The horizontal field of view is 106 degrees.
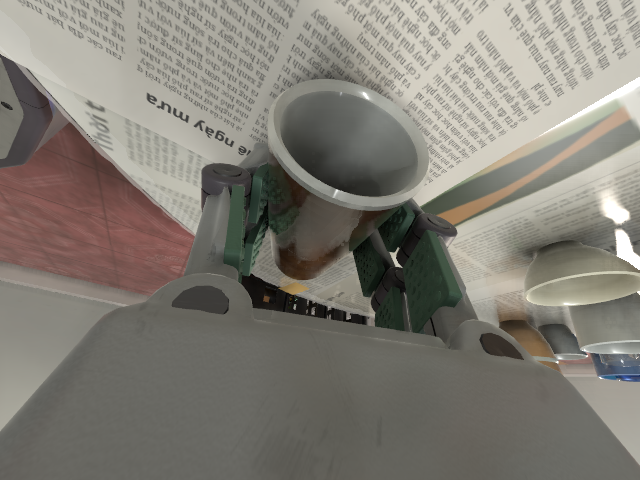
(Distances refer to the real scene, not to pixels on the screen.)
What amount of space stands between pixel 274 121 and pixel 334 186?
0.240 feet

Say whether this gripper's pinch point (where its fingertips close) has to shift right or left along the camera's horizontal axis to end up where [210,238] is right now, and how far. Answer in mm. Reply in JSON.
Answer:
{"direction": "left", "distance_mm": 27}

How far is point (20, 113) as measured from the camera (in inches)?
9.84

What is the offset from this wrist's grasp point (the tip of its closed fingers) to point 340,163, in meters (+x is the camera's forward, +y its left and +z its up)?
(0.004, -0.011, 0.029)

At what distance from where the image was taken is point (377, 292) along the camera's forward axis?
0.116 meters

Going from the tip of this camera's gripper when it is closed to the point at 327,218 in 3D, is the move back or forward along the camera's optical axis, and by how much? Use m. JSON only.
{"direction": "back", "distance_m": 0.045}

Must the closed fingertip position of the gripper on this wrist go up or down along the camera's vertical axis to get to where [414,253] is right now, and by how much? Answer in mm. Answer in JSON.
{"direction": "down", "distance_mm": 18}

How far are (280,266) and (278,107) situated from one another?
99 millimetres

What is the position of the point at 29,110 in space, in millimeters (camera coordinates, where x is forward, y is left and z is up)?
(247, 298, 133)

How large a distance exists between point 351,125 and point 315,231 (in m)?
0.057

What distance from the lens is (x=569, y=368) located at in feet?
7.672

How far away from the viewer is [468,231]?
0.185 m

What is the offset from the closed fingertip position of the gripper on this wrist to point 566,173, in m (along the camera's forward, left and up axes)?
(0.005, -0.137, 0.024)

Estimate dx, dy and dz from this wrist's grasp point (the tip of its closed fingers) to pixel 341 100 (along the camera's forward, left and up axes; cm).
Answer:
(-2.4, -0.9, 4.7)

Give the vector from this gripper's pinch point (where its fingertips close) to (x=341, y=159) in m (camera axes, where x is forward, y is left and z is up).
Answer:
(0.002, -0.011, 0.031)

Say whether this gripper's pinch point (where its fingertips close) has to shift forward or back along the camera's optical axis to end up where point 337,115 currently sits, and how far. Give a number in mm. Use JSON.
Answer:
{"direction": "back", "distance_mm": 19}

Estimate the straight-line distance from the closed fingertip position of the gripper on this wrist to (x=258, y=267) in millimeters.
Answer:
167

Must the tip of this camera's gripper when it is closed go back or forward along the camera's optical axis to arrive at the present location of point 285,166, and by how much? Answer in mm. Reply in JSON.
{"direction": "back", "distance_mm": 54}

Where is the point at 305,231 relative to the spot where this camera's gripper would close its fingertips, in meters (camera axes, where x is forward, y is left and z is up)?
(-0.031, 0.006, -0.010)

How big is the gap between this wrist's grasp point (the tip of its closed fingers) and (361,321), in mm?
342
